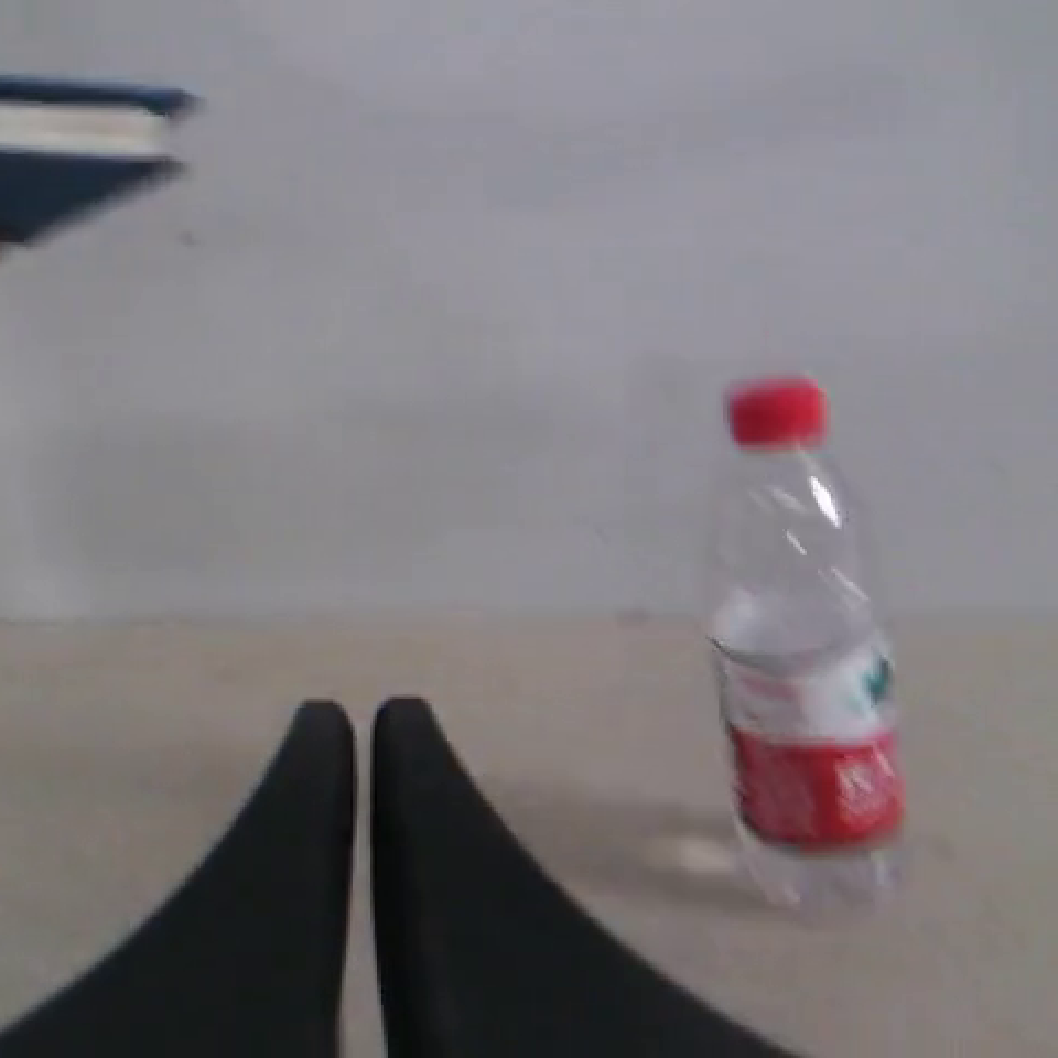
**Distance of the bottle at pixel x=805, y=671 from the lens (millimeters)? No need to be exact.**
416

**longest dimension the bottle at pixel x=805, y=671
Report lengths in millimeters. No need to be exact.**
216

